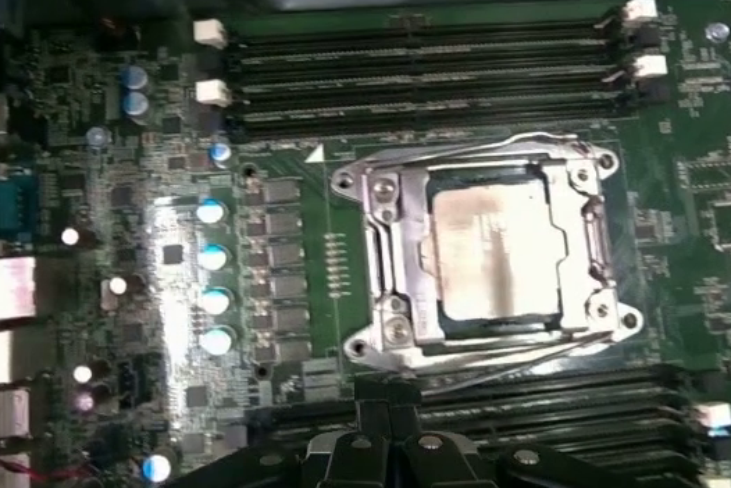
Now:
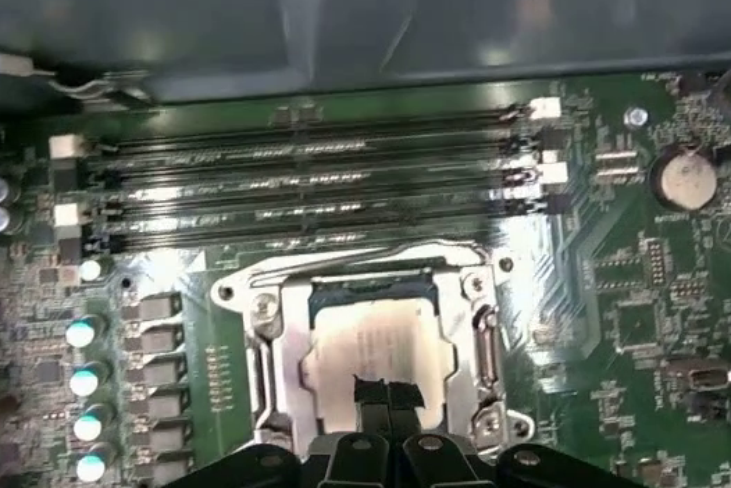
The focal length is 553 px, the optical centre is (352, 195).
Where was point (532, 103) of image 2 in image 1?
[629, 3]
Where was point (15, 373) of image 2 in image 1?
[141, 255]
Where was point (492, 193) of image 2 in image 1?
[589, 96]
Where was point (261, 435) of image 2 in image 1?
[380, 318]
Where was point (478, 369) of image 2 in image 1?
[588, 256]
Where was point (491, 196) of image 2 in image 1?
[588, 98]
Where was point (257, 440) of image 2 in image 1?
[375, 323]
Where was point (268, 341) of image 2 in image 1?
[387, 225]
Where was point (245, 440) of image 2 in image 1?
[362, 326]
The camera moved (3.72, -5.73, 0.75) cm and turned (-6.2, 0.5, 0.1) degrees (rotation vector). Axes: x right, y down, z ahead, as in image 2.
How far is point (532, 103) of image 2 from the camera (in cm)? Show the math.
Same point in image 1: (629, 3)
Lens distortion: small
Without the rotation = (629, 3) rotated by (6.2, -0.5, -0.1) degrees = (635, -66)
Parallax in y = -66 − 103 = -169 px
Pixels from centre = -66 − 195 = -261 px
Depth = (focal length × move down − pixels from centre × move ahead) / parallax = (553 × (-5.73) − (-261) × 0.75) / (-169) = (-3168.69 − (-195.75)) / (-169) = -2972.94 / (-169) = 17.6 cm
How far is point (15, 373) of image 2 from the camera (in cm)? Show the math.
Same point in image 1: (141, 255)
Lens distortion: small
Without the rotation = (141, 255) rotated by (6.2, -0.5, -0.1) degrees = (137, 195)
Parallax in y = 195 − 373 = -178 px
Pixels from centre = 195 − 195 = 0 px
Depth = (focal length × move down − pixels from centre × move ahead) / parallax = (553 × (-5.73) − 0 × 0.75) / (-178) = (-3168.69 − 0) / (-178) = -3168.69 / (-178) = 17.8 cm
